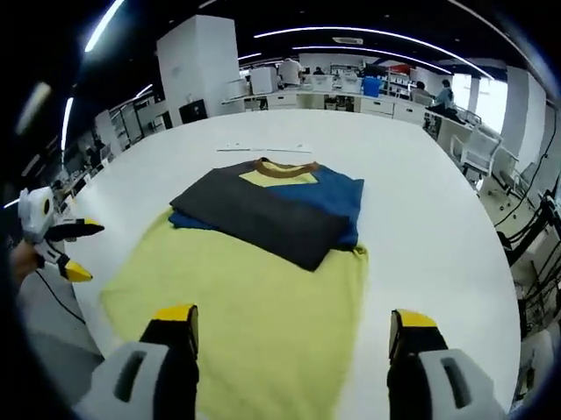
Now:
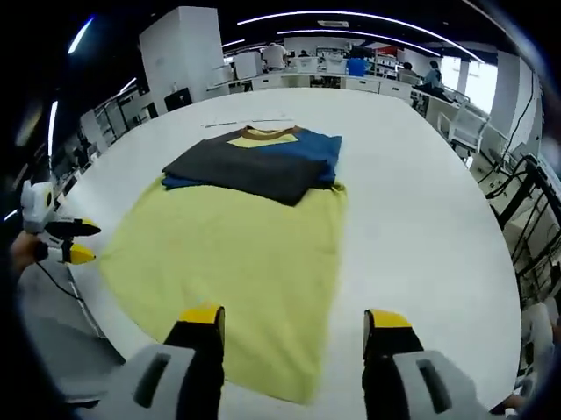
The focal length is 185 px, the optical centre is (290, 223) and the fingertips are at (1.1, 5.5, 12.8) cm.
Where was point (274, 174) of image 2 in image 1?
[291, 227]
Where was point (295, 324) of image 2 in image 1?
[306, 392]
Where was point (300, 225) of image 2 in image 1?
[318, 297]
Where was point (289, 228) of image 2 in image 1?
[306, 299]
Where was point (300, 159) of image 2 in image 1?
[321, 211]
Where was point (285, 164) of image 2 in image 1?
[304, 216]
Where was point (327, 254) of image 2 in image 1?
[345, 331]
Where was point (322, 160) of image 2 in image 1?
[344, 215]
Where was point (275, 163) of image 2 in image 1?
[292, 213]
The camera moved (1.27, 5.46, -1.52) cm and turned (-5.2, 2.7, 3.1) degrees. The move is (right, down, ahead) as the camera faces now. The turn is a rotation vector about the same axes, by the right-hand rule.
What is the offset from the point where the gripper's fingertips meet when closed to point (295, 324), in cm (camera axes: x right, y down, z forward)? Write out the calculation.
Same point in image 1: (306, 392)
Lens distortion: too large to triangulate
Depth ≈ 13.4 cm
Right of the camera ≈ 0.4 cm
Down from the camera ≈ 8.2 cm
From the fingertips = (right, down, depth) - fingertips = (0.4, 8.2, 13.4) - (1.1, 5.5, 12.8) = (-0.7, 2.7, 0.6) cm
Between the fingers? no
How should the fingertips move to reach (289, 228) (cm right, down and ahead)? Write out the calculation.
Same point in image 1: (306, 299)
Lens distortion: too large to triangulate
Depth ≈ 19.9 cm
Right of the camera = (x - centre x) * depth / focal length = (289 - 290) * 19.9 / 185 = -0.1 cm
Down from the camera = (y - centre y) * depth / focal length = (228 - 223) * 19.9 / 185 = 0.5 cm
From the fingertips = (right, down, depth) - fingertips = (-0.1, 0.5, 19.9) - (1.1, 5.5, 12.8) = (-1.2, -5.0, 7.1) cm
Between the fingers? no
